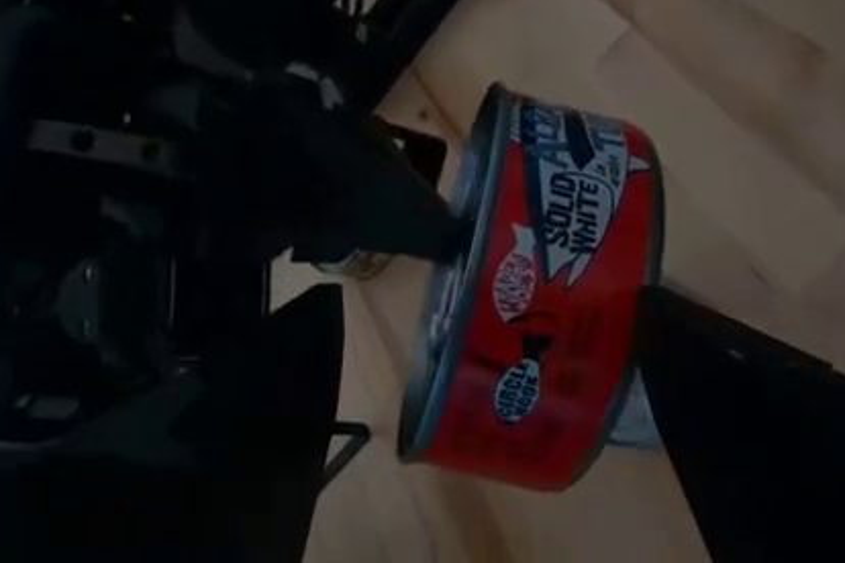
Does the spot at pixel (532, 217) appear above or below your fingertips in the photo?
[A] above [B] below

[A]

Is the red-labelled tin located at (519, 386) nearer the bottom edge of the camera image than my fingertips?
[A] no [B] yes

[B]

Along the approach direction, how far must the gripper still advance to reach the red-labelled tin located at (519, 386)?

0.017 m.

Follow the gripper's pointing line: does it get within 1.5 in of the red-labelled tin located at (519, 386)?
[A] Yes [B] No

[A]

